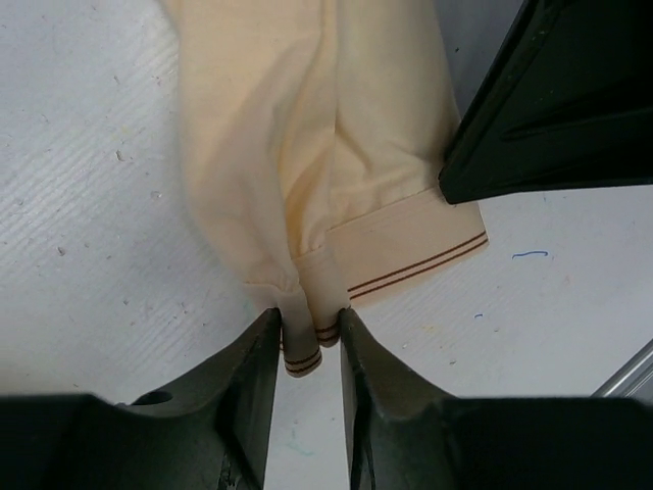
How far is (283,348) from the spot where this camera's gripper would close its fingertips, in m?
0.019

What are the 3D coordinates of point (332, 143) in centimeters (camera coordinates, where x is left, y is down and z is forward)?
(0.0, -4.1, 15.4)

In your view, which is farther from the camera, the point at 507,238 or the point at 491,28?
the point at 507,238

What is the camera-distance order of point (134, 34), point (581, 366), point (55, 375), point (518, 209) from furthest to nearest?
1. point (581, 366)
2. point (518, 209)
3. point (55, 375)
4. point (134, 34)

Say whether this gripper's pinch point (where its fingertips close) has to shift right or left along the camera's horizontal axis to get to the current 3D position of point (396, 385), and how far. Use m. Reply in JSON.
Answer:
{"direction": "right", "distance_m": 0.021}

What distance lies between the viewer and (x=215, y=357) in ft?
0.314

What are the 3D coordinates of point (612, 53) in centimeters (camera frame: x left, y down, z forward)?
(-7.8, -5.4, 10.9)

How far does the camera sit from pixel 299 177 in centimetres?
15.2

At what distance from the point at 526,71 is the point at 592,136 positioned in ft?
0.097

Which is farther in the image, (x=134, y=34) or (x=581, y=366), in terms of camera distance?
(x=581, y=366)

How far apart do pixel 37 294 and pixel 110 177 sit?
0.055m

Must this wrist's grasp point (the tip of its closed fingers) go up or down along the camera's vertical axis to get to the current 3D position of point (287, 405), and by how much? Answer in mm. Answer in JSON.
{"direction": "down", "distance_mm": 57}

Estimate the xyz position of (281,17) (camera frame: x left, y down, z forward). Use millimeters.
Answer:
(18, -79, 136)

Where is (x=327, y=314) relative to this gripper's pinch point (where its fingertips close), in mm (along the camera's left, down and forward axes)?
(-6, 1, 7)

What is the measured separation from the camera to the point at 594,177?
12.7 centimetres

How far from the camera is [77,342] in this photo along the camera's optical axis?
16.4 centimetres

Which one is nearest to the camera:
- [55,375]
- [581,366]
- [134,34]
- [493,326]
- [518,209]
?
[134,34]

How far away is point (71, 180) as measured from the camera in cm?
14.5

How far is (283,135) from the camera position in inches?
5.74

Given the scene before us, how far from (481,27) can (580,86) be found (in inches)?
2.84

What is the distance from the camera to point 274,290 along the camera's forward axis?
15.8 cm

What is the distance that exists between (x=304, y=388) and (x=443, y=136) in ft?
0.456

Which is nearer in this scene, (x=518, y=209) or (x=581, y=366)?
(x=518, y=209)

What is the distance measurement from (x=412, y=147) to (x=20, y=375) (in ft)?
0.608

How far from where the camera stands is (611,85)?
0.114m

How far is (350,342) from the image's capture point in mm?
106

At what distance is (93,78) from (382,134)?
4.19 inches
